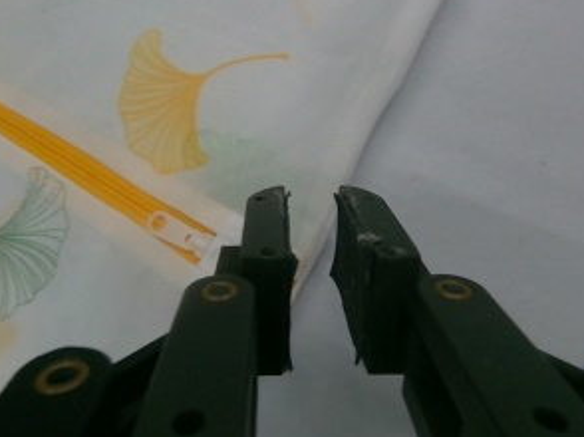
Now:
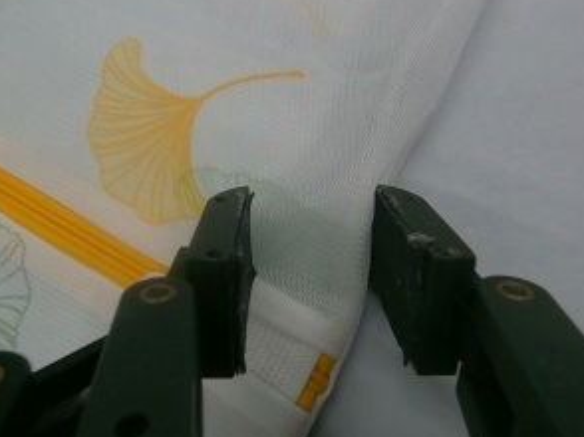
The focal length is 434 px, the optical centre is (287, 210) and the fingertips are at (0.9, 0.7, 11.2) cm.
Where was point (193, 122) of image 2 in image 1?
[198, 94]
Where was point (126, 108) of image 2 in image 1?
[147, 83]
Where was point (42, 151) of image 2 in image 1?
[82, 118]
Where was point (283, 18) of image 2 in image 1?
[274, 10]
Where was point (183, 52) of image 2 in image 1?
[193, 39]
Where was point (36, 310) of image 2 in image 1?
[72, 239]
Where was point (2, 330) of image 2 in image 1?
[47, 255]
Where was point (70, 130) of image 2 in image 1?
[104, 101]
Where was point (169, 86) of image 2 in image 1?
[181, 65]
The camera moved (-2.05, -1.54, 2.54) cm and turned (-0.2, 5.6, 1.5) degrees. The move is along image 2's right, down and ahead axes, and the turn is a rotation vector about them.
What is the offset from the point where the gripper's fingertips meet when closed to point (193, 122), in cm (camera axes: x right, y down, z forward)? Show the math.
In image 1: (198, 94)
Lens distortion: small
Without the rotation = (198, 94) rotated by (0.2, -5.6, -1.5) degrees = (149, 92)
Shift in x = 149 − 193 = -44 px
Pixels from centre = 149 − 287 = -138 px
Depth = (focal length × move right − pixels from centre × move ahead) ÷ shift = (434 × (-2.05) − (-138) × 2.54) ÷ (-44) = (-889.7 − (-350.52)) ÷ (-44) = -539.18 ÷ (-44) = 12.3 cm
Right of the camera = (x − centre x) × depth ÷ focal length = (193 − 287) × 12.3 ÷ 434 = -2.7 cm
Down from the camera = (y − centre y) × depth ÷ focal length = (122 − 210) × 12.3 ÷ 434 = -2.5 cm
Offset = (right, down, depth) − fingertips = (-2.7, -2.5, 12.3) − (0.9, 0.7, 11.2) = (-3.6, -3.2, 1.1) cm
Between the fingers? no
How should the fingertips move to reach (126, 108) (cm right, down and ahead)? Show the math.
In image 1: (147, 83)
Lens distortion: small
Without the rotation = (147, 83) rotated by (0.2, -5.6, -1.5) degrees = (95, 81)
Shift in x = 95 − 126 = -31 px
Pixels from centre = 95 − 287 = -192 px
Depth = (focal length × move right − pixels from centre × move ahead) ÷ shift = (434 × (-2.05) − (-192) × 2.54) ÷ (-31) = (-889.7 − (-487.68)) ÷ (-31) = -402.02 ÷ (-31) = 13.0 cm
Right of the camera = (x − centre x) × depth ÷ focal length = (126 − 287) × 13.0 ÷ 434 = -4.8 cm
Down from the camera = (y − centre y) × depth ÷ focal length = (108 − 210) × 13.0 ÷ 434 = -3.1 cm
Offset = (right, down, depth) − fingertips = (-4.8, -3.1, 13.0) − (0.9, 0.7, 11.2) = (-5.7, -3.8, 1.8) cm
Between the fingers? no
